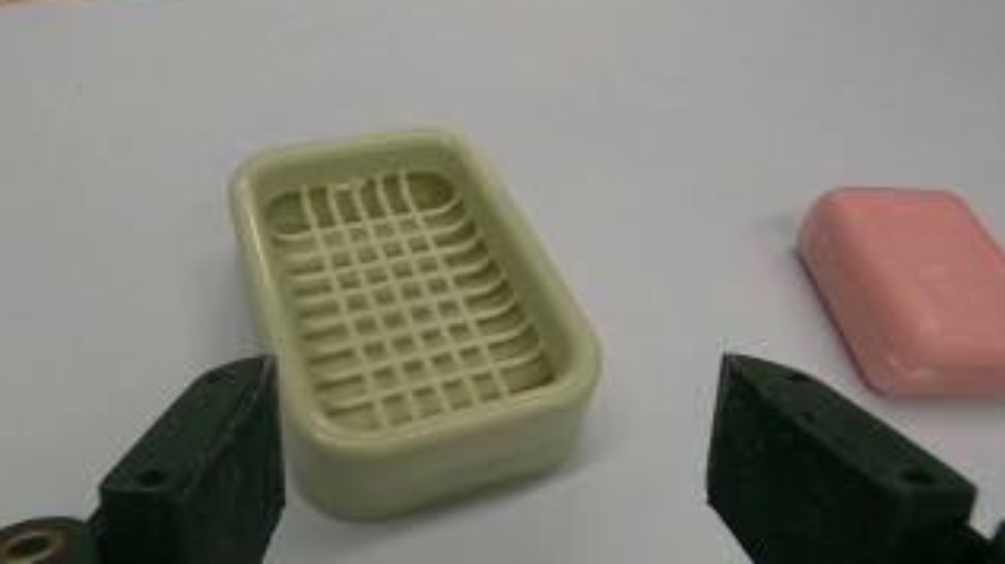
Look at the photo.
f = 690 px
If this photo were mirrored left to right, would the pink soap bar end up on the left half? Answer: yes
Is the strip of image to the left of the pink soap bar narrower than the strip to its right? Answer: no
